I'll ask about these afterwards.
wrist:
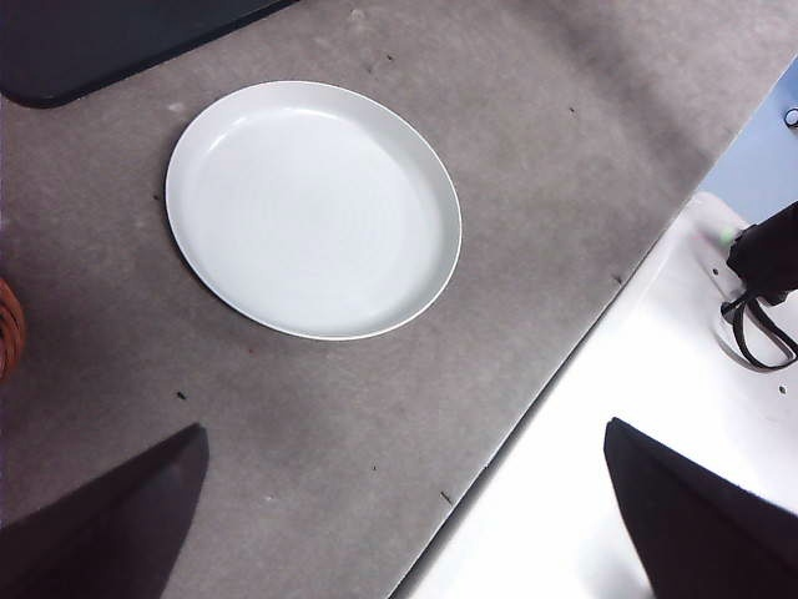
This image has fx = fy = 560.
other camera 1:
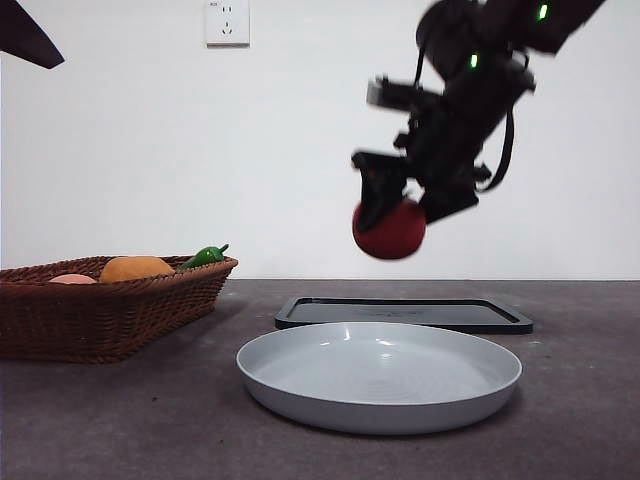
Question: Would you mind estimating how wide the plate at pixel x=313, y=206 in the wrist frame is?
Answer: Approximately 18.8 cm.

